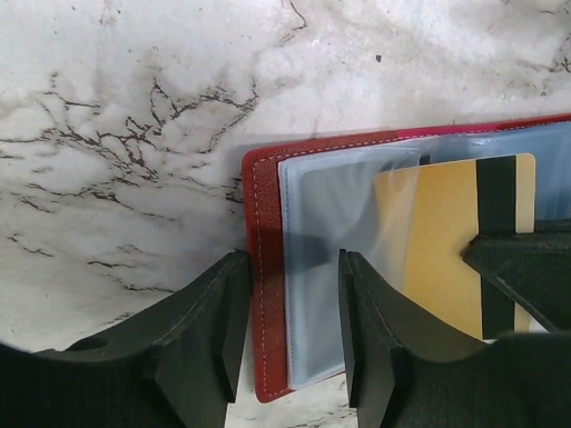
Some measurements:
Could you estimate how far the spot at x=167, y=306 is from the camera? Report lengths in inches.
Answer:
3.8 in
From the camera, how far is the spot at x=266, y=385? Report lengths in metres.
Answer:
0.173 m
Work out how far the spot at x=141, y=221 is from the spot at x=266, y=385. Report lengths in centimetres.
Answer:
8.3 cm
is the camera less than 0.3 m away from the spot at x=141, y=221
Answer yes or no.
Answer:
yes
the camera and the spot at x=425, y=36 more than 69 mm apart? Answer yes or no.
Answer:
yes
